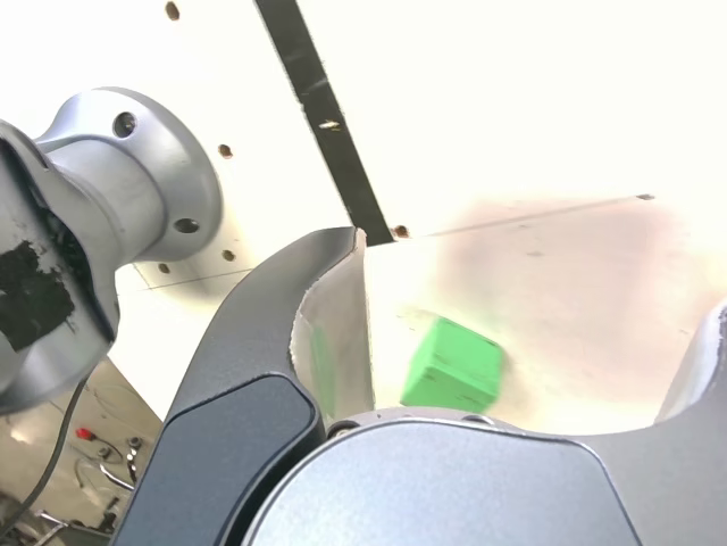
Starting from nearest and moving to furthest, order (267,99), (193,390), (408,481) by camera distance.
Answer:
(408,481)
(193,390)
(267,99)

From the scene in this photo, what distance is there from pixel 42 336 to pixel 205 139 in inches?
4.81

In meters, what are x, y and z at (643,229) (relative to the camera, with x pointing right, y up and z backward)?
(0.127, 0.020, -0.197)

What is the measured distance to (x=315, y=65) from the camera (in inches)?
7.83

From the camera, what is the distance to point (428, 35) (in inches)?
7.04

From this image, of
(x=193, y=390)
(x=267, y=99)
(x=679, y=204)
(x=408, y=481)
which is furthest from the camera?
(x=267, y=99)

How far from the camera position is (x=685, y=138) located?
173 mm

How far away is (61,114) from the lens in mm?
238

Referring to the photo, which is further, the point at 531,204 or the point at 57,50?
the point at 57,50

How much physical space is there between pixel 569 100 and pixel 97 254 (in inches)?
8.54

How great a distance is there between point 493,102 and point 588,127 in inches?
1.58

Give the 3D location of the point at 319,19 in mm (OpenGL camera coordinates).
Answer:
(-17, 108, -187)

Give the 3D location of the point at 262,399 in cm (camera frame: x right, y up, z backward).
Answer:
(-1.6, -2.0, -7.1)

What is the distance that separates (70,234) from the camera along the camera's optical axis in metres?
0.194

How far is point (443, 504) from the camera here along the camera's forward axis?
52mm

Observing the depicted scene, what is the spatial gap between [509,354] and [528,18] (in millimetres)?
174

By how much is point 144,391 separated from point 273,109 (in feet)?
1.039

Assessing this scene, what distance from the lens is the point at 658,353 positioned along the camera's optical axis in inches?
9.10

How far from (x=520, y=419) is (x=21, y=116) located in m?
0.364

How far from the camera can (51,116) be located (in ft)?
0.849

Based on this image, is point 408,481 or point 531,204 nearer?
point 408,481

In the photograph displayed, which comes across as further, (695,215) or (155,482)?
(695,215)

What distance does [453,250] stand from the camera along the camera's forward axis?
232 mm
